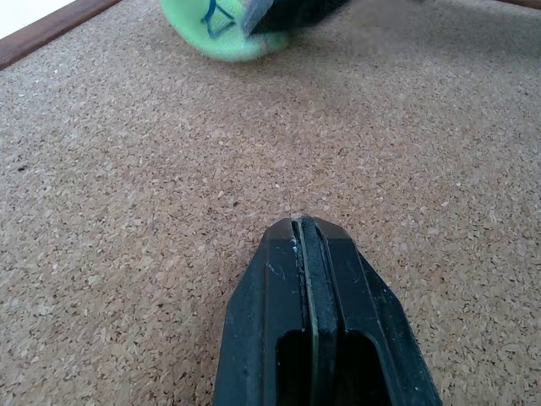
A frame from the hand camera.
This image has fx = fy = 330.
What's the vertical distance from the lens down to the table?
It's 9.5 cm up.

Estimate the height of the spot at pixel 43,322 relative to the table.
Its height is 0.0 cm.

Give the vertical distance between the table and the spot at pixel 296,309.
It's 3.3 cm up.

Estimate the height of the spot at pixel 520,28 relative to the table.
It's 0.0 cm up.

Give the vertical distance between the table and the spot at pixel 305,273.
It's 2.9 cm up.

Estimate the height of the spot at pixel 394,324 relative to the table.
It's 3.3 cm up.

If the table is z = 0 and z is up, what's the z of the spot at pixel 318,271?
Its height is 2.9 cm.

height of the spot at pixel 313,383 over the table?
Its height is 2.5 cm.

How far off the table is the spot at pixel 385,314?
Its height is 3.2 cm.

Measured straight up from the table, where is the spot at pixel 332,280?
It's 3.1 cm up.

